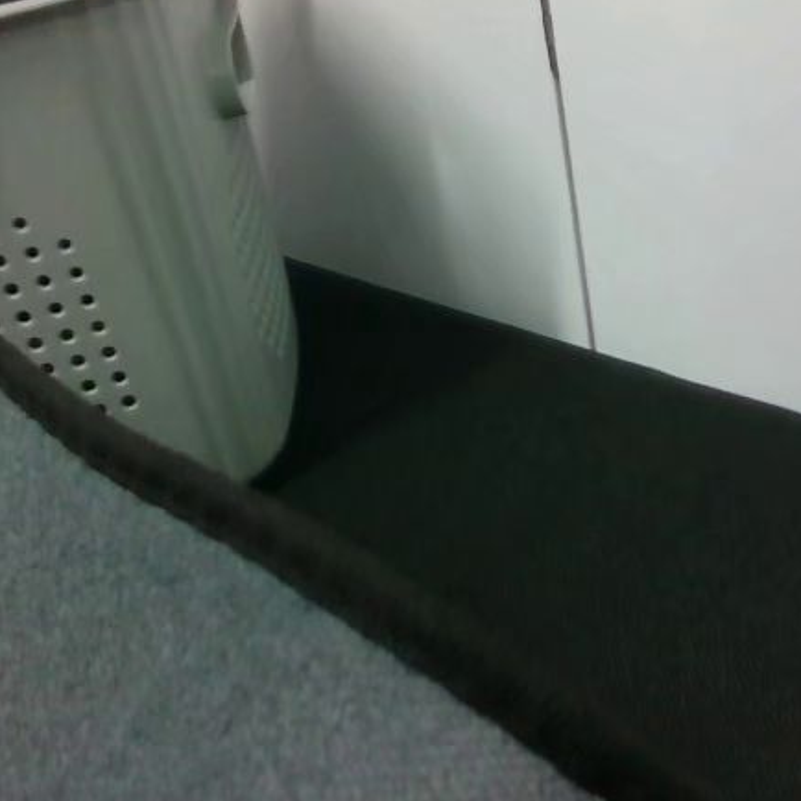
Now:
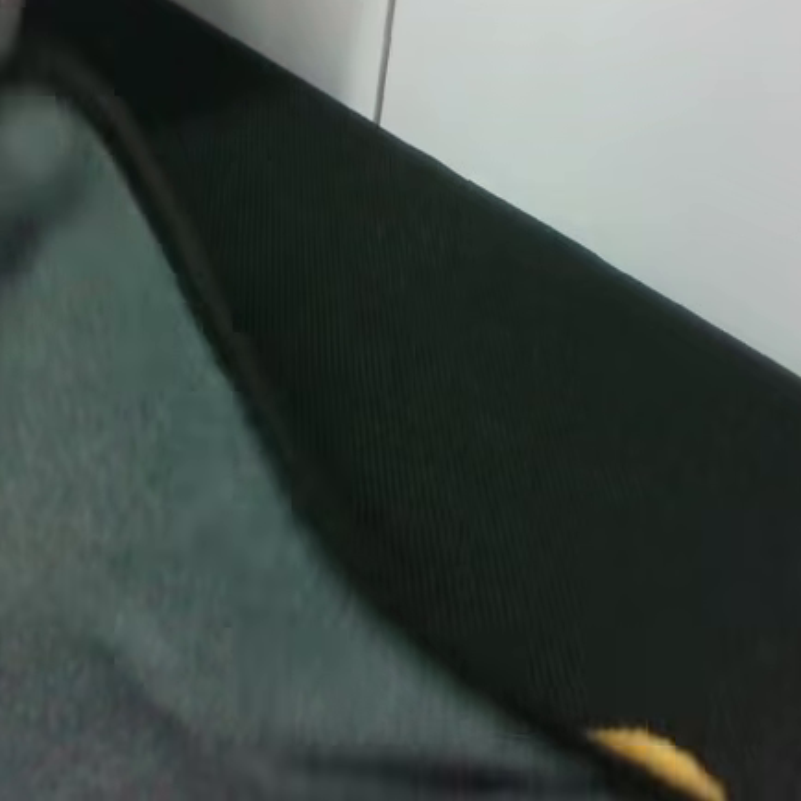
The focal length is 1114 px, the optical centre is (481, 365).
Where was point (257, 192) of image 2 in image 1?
[506, 439]
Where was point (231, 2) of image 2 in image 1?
[452, 282]
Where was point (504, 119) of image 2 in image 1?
[697, 322]
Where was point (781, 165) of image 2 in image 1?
out of view
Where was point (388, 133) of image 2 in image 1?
[604, 356]
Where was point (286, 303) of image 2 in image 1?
[550, 532]
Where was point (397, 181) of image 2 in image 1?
[620, 397]
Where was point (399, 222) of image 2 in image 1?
[629, 433]
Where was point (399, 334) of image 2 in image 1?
[650, 537]
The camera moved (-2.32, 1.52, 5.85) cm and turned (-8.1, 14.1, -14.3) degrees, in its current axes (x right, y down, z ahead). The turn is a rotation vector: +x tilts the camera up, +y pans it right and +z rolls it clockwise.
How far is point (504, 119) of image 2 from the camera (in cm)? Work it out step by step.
Match in image 1: (697, 322)
Lens distortion: small
Without the rotation = (697, 322) rotated by (8.1, -14.1, 14.3) degrees = (447, 186)
Parallax in y = 186 - 119 = 67 px
Pixels from centre = 186 - 365 = -179 px
Depth = (focal length * move down - pixels from centre * move ahead) / parallax = (1114 * 1.52 - (-179) * 5.85) / 67 = (1693.28 - (-1047.15)) / 67 = 2740.43 / 67 = 40.9 cm
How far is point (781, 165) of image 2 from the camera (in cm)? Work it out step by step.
Match in image 1: out of view, so can't triangulate
Estimated depth: about 34.8 cm
